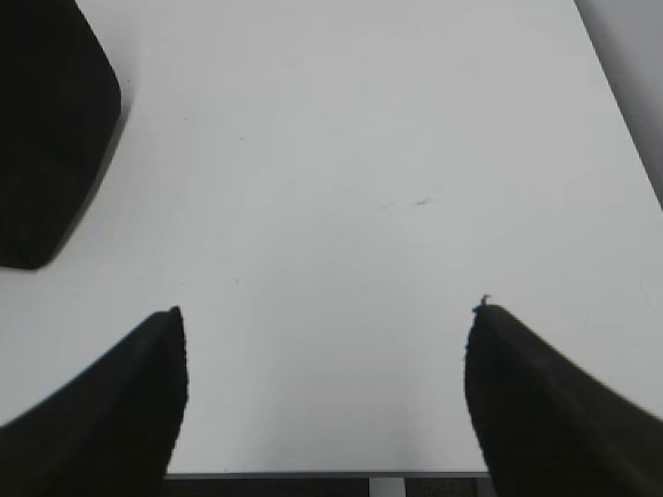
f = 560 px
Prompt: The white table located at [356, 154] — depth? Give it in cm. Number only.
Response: 40.5

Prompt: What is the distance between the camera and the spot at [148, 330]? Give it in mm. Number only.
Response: 105

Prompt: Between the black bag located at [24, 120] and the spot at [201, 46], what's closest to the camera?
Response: black bag located at [24, 120]

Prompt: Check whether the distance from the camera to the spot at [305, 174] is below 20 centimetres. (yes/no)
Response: no

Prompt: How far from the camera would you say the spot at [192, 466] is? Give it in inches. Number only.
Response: 11.6

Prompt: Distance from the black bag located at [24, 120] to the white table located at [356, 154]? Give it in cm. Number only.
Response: 20.9

